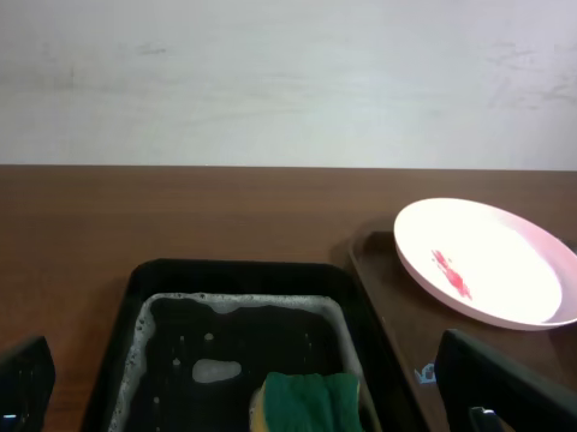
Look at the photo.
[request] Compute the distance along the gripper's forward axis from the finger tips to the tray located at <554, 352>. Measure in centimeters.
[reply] 17.3cm
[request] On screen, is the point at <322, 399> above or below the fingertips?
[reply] below
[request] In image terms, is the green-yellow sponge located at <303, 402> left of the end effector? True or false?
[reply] false
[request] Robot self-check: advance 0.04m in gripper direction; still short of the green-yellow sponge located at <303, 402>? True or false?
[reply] true
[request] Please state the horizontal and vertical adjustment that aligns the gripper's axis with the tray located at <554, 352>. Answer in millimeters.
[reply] right by 260mm, down by 174mm
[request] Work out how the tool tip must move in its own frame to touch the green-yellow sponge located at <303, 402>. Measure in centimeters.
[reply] right by 3.5cm, down by 13.5cm, forward by 9.3cm
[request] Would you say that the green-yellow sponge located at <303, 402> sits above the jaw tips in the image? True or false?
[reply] false
